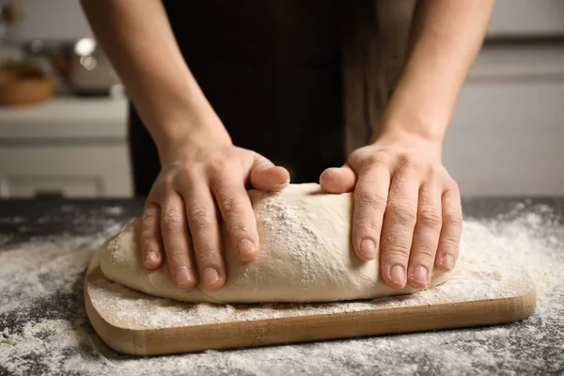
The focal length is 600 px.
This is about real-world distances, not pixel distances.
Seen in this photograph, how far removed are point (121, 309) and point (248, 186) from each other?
27 centimetres

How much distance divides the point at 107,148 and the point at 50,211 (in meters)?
1.16

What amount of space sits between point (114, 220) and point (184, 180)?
16.3 inches

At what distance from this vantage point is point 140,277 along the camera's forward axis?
841 millimetres

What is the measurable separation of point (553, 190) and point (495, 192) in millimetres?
240

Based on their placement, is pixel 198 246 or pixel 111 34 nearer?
pixel 198 246

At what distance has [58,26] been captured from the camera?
2.90 metres

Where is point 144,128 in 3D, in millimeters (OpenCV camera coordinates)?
(-323, -140, 1403)

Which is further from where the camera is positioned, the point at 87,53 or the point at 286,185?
the point at 87,53

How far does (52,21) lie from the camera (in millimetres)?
2895

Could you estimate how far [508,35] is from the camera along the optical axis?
7.83 feet

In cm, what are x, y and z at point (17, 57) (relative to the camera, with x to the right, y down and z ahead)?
(-127, -63, 288)

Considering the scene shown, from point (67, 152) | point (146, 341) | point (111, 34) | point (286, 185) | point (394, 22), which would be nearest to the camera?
point (146, 341)

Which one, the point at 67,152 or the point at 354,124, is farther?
the point at 67,152

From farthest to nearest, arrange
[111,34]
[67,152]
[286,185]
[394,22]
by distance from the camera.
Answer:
[67,152] > [394,22] > [111,34] > [286,185]

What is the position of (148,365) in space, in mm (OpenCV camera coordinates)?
(-163, 217, 734)

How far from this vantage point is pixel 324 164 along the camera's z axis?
1.46m

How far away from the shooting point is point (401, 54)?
1.35m

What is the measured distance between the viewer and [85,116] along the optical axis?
7.91ft

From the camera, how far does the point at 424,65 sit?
1.06 meters

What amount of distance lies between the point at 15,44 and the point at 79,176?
3.02 ft

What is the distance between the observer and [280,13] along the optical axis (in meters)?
1.32

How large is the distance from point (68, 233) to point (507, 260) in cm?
81
